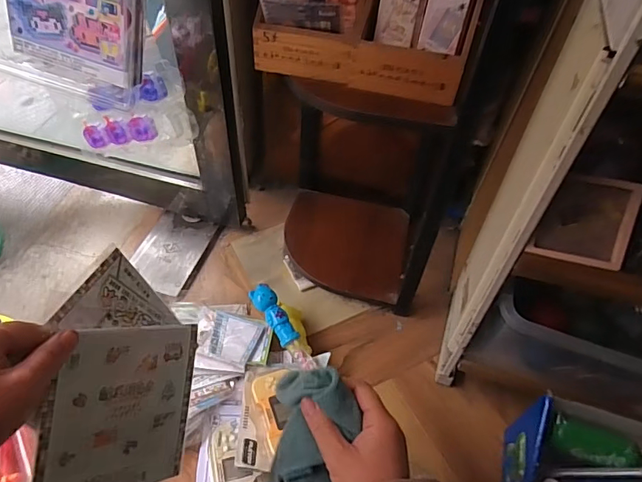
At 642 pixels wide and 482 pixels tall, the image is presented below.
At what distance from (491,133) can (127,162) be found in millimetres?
684

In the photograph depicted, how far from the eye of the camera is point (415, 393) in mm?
739

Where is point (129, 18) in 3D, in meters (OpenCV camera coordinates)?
(-0.205, -0.238, 0.472)

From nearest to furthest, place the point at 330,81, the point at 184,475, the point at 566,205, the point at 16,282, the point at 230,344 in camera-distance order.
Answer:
1. the point at 566,205
2. the point at 330,81
3. the point at 184,475
4. the point at 230,344
5. the point at 16,282

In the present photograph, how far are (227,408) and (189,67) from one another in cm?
66.2

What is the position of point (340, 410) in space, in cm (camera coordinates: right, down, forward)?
(1.5, 14.4, 39.1)

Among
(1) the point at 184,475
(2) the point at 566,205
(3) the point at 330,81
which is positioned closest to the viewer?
(2) the point at 566,205

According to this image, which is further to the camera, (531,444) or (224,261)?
(224,261)

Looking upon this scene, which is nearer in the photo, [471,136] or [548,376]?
[548,376]

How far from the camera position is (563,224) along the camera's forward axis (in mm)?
494

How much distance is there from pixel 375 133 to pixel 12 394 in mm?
783

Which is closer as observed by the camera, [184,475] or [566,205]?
[566,205]

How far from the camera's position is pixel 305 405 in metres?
0.41

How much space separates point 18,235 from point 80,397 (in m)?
0.85

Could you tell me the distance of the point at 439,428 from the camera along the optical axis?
71.2cm

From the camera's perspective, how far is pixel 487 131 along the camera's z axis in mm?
860

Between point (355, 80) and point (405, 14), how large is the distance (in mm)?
90

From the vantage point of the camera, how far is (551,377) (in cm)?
66.0

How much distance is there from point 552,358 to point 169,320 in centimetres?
49.2

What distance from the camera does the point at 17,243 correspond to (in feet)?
3.22

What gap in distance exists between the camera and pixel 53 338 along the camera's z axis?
1.019 feet

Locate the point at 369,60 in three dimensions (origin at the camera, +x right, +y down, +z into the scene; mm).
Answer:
(57, -213, 547)

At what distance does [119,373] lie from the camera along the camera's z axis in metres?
0.36
